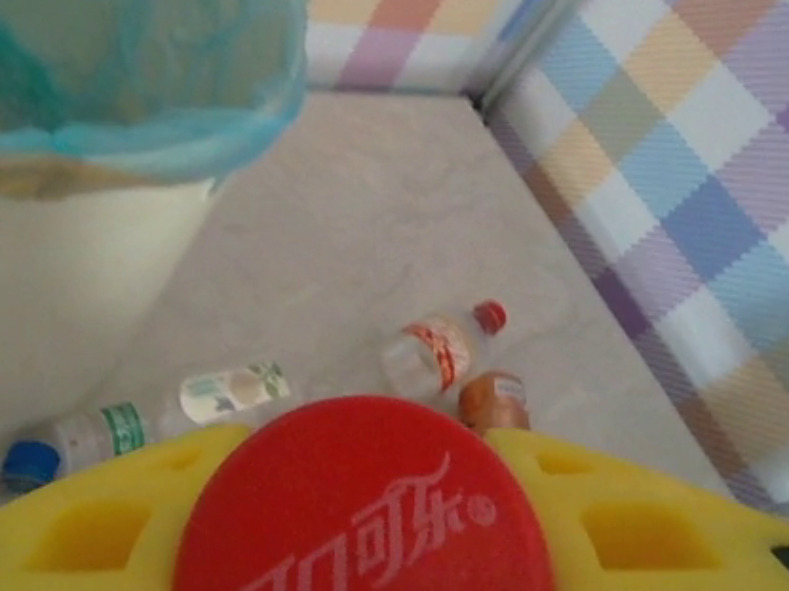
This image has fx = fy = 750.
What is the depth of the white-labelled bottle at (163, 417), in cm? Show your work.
Real size ≈ 18.3 cm
Edge pixels: (3, 463), (288, 382)
Size in pixels = √((288 - 3)² + (463 - 382)²) = 296 px
Distance = focal length × real size / size in pixels = 750 × 18.3 / 296 = 46.4 cm
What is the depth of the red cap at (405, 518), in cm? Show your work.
Real size ≈ 3.0 cm
Edge pixels: (189, 518), (535, 518)
Size in pixels = 535 - 189 = 346 px
Distance = focal length × real size / size in pixels = 750 × 3.0 / 346 = 6.5 cm
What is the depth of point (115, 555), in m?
0.07
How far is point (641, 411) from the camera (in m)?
0.76
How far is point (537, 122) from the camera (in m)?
1.01
